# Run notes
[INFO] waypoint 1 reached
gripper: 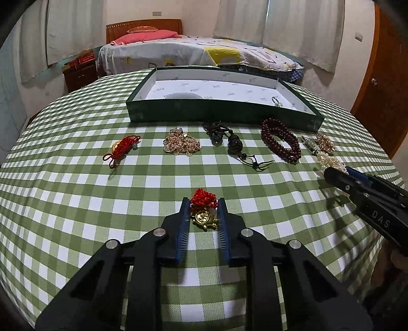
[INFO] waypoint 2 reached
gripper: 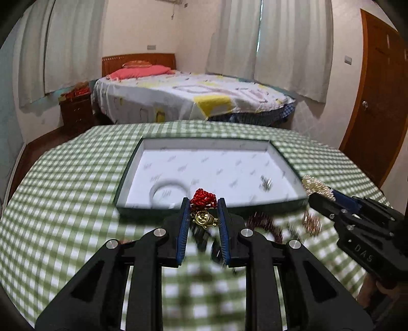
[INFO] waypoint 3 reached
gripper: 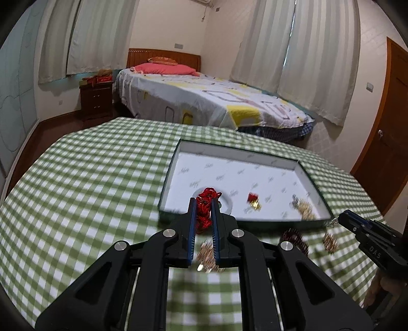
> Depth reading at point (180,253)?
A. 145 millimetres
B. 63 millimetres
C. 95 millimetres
B
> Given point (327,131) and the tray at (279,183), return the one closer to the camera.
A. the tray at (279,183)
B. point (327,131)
A
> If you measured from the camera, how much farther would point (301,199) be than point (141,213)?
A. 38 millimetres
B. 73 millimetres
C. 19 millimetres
B
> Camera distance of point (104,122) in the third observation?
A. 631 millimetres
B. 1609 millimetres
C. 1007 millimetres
B
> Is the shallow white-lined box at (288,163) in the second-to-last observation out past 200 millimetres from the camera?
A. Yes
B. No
A
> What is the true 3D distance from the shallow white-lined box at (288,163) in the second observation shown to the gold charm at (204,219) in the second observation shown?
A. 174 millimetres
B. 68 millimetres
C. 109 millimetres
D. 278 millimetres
D
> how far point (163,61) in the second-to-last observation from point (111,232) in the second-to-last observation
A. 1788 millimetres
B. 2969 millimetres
B
